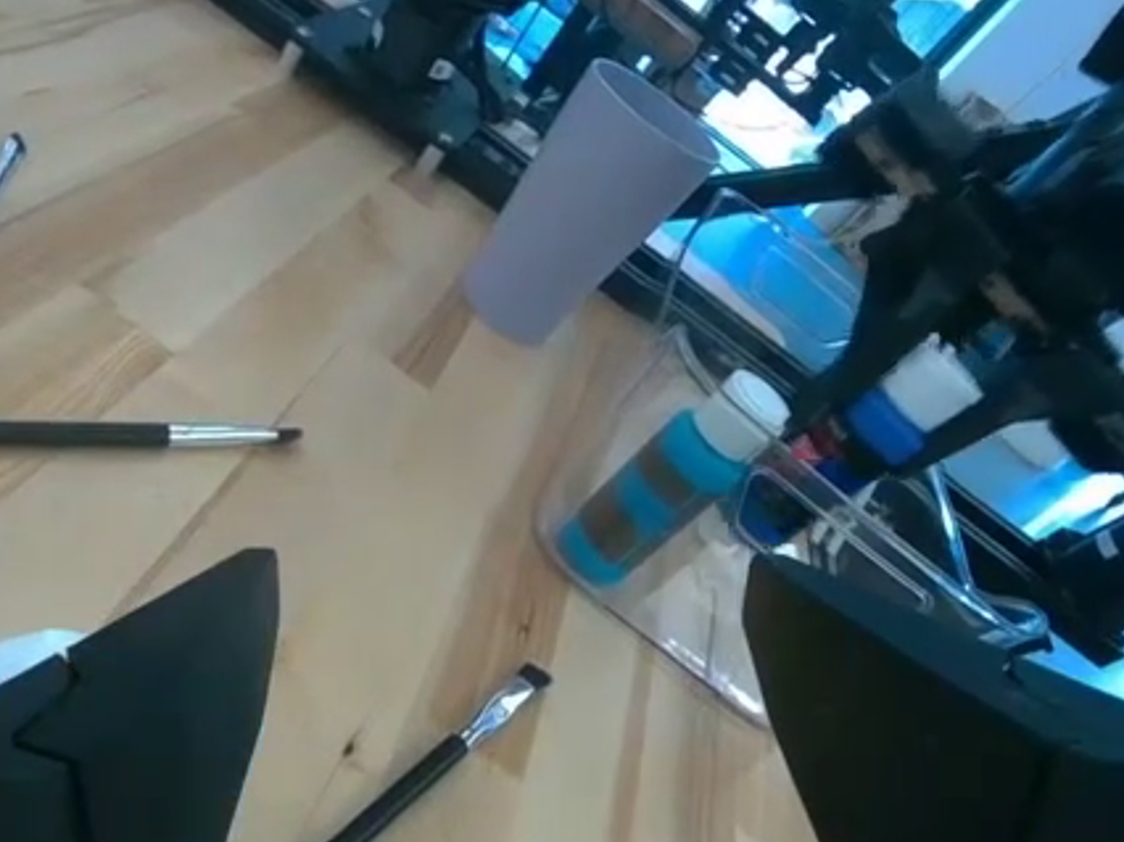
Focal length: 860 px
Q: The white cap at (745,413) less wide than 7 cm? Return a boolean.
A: true
